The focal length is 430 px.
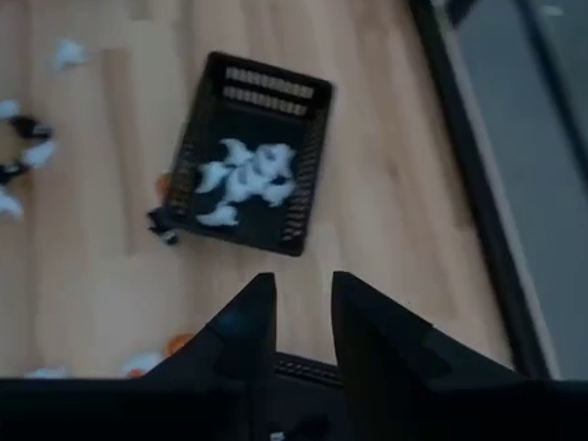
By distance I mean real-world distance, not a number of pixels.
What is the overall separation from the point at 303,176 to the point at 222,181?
0.070m

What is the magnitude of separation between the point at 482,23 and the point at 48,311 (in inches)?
72.28

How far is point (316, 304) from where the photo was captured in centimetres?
37.4

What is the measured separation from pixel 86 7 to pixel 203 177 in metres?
0.214

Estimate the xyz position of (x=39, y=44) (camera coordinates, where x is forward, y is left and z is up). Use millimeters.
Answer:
(387, 238, 165)

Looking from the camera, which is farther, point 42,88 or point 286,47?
point 286,47

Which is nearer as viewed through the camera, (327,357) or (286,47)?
(327,357)

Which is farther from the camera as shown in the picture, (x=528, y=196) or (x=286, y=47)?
(x=528, y=196)

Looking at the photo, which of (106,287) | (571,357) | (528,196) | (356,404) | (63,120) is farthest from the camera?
(528,196)

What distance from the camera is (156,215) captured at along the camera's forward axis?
14.19 inches

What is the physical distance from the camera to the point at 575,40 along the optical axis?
1.762 m

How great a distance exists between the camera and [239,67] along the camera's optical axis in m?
0.363

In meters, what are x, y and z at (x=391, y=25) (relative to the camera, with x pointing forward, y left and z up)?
(0.469, -0.103, 0.207)

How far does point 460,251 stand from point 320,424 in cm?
19.8

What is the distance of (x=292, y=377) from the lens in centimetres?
34.8

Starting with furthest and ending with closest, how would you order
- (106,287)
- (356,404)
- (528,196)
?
(528,196), (106,287), (356,404)

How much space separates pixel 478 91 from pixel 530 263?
0.625m

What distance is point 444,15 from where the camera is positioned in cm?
46.8

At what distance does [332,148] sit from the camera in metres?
0.416

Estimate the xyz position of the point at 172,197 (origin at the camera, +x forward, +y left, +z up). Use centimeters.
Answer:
(32.8, 9.3, 1.7)

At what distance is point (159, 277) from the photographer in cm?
35.4

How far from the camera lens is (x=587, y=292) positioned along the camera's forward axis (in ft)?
4.825

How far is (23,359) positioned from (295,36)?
0.380 meters
